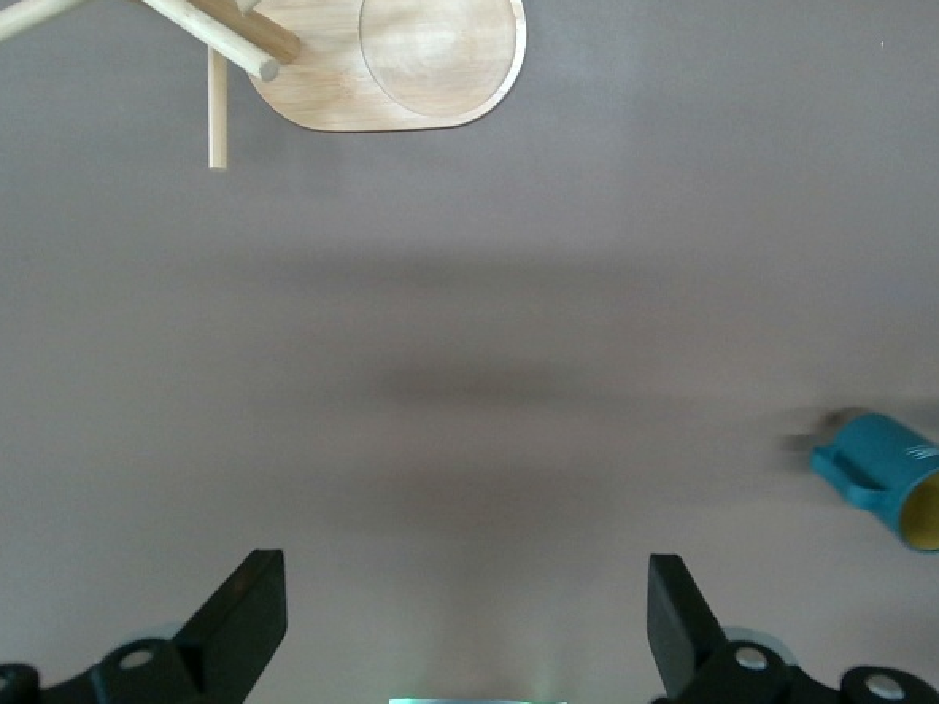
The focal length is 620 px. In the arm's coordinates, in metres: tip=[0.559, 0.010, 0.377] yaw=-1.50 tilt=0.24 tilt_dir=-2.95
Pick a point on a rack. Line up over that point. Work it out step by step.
Rack: at (394, 37)
Spot straight below the gripper: (482, 261)
Gap right in the image: about -0.062 m
Gap up in the image: about 0.175 m
Image right, in the arm's axes = (cos(yaw), sin(yaw)) = (cos(-1.50), sin(-1.50)) = (0.071, -0.997)
Image up, in the arm's axes = (-sin(yaw), cos(yaw)) = (0.997, 0.071)
Move = gap right * image right + gap up * image up = -0.062 * (0.071, -0.997) + 0.175 * (0.997, 0.071) = (0.170, 0.074) m
New position = tip + move = (0.559, 0.010) + (0.170, 0.074) = (0.729, 0.084) m
Distance to move = sqrt(0.170^2 + 0.074^2) = 0.185 m
Lined up already (within 0.02 m)? 0.185 >= 0.02, so no
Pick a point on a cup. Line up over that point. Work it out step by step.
Cup: at (901, 474)
Spot straight below the gripper: (482, 261)
Gap right in the image: about 0.315 m
Gap up in the image: about -0.146 m
Image right, in the arm's axes = (cos(yaw), sin(yaw)) = (cos(-1.50), sin(-1.50)) = (0.071, -0.997)
Image up, in the arm's axes = (-sin(yaw), cos(yaw)) = (0.997, 0.071)
Move = gap right * image right + gap up * image up = 0.315 * (0.071, -0.997) + (-0.146) * (0.997, 0.071) = (-0.123, -0.324) m
New position = tip + move = (0.559, 0.010) + (-0.123, -0.324) = (0.436, -0.314) m
Distance to move = sqrt((-0.123)^2 + (-0.324)^2) = 0.347 m
Lined up already (within 0.02 m)? 0.347 >= 0.02, so no
